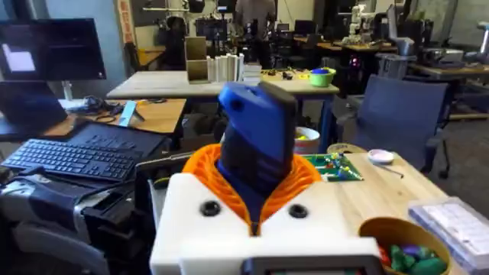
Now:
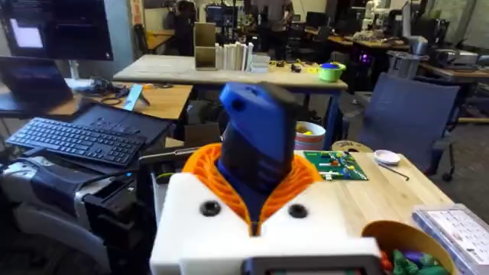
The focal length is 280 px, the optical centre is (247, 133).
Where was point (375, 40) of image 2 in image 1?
[363, 43]
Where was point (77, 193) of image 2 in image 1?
[76, 207]
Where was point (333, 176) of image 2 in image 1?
[329, 178]
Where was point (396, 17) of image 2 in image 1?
[382, 20]
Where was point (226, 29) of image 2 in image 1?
[217, 42]
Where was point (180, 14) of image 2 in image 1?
[170, 29]
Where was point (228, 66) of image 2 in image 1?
[220, 77]
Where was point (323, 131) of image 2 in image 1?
[317, 135]
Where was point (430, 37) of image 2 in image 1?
[416, 38]
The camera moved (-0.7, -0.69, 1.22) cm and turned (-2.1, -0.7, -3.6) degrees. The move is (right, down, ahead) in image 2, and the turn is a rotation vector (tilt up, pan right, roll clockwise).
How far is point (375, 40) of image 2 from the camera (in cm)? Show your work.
In image 1: (363, 43)
Lens distortion: small
Corrected for the turn = (363, 43) rotated by (2.1, 0.7, 3.6) degrees = (374, 39)
Disparity in x = 374 - 375 = -1 px, too small to triangulate
Estimated depth ≈ 485.9 cm
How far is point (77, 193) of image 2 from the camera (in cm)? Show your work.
In image 1: (76, 207)
Lens distortion: small
Corrected for the turn = (76, 207) rotated by (2.1, 0.7, 3.6) degrees = (78, 185)
Disparity in y = 185 - 193 = -8 px, too small to triangulate
Estimated depth ≈ 36.4 cm
